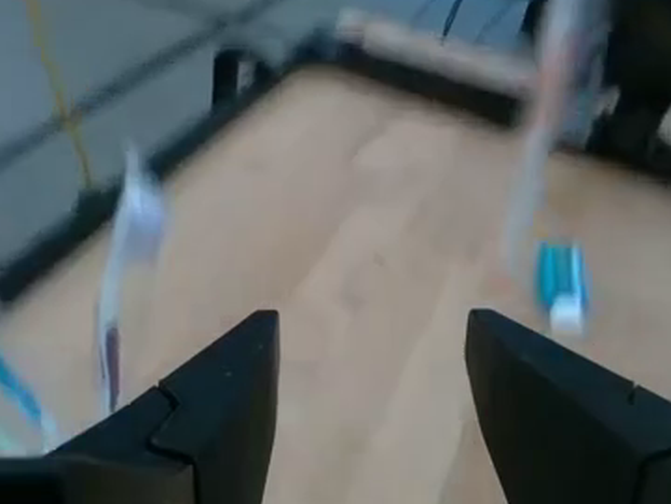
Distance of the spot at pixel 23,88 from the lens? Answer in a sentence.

The camera is separated from the spot at pixel 23,88 by 204.8 centimeters.

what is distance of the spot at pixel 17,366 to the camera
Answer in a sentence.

The spot at pixel 17,366 lies at roughly 36.6 centimeters from the camera.

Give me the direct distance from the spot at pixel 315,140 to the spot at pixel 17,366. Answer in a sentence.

The straight-line distance between the spot at pixel 315,140 and the spot at pixel 17,366 is 34.0 centimeters.

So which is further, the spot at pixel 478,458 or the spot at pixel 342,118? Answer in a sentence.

Looking at the spot at pixel 478,458 and the spot at pixel 342,118, the one further back is the spot at pixel 342,118.

